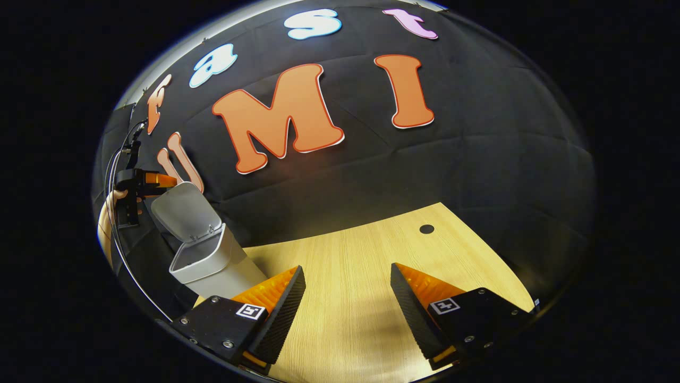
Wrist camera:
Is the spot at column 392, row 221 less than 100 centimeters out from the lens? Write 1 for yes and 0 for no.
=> 1
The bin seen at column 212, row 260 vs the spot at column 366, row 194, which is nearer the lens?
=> bin seen at column 212, row 260
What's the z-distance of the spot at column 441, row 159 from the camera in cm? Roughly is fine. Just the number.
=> 51
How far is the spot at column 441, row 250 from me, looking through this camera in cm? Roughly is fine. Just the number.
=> 43
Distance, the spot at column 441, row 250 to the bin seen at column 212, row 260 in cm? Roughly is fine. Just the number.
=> 59
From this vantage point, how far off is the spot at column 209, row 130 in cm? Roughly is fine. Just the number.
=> 39
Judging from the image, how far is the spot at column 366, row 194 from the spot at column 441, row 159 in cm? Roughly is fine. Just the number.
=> 30
